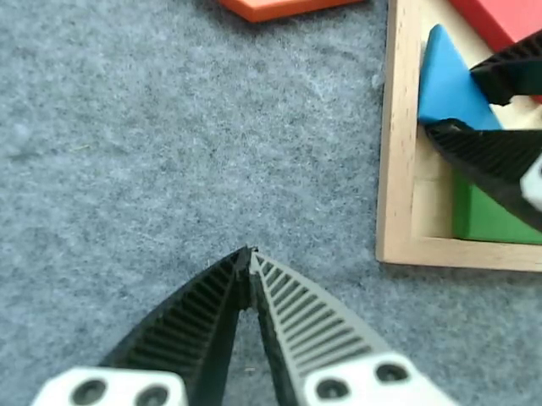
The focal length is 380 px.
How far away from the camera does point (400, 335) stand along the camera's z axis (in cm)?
13.4

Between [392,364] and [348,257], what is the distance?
0.060 m

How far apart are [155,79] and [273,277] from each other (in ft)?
0.255

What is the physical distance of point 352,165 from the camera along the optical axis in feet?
0.444

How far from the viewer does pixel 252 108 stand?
0.133m

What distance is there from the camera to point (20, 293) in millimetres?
123

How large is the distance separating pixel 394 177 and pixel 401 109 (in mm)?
23

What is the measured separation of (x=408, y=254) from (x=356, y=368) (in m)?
0.062

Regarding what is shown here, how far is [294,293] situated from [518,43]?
104 mm

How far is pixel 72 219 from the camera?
0.125 metres

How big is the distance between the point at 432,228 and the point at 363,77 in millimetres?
59

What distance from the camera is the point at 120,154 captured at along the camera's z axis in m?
0.128

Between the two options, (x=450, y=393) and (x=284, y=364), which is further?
(x=450, y=393)

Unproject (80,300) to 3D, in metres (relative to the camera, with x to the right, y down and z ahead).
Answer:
(-0.062, 0.032, 0.124)

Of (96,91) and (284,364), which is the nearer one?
(284,364)

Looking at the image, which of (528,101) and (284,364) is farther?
(528,101)

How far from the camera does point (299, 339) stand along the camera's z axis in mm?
85

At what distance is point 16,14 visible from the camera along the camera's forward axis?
0.415 ft

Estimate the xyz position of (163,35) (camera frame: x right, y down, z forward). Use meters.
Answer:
(-0.037, -0.057, 0.131)

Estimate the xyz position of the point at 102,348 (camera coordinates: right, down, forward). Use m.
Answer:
(-0.055, 0.047, 0.125)

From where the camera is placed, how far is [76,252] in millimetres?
125
